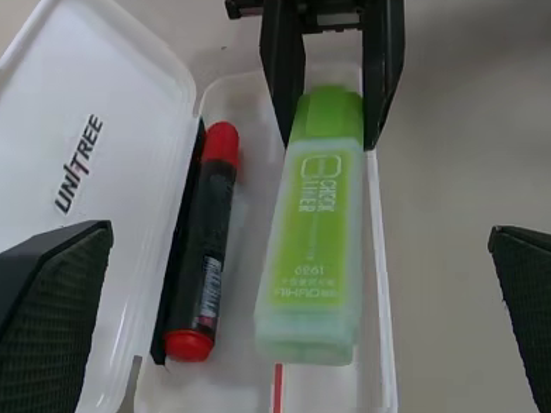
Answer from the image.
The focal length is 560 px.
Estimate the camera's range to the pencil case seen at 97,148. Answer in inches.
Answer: Around 8.8in.
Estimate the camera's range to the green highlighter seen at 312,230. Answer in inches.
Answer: Around 6.7in.
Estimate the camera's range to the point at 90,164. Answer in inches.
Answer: Around 8.6in.
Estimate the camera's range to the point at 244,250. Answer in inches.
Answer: Around 9.6in.
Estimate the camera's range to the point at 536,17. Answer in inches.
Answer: Around 12.2in.
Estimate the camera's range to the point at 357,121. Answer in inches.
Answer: Around 8.0in.
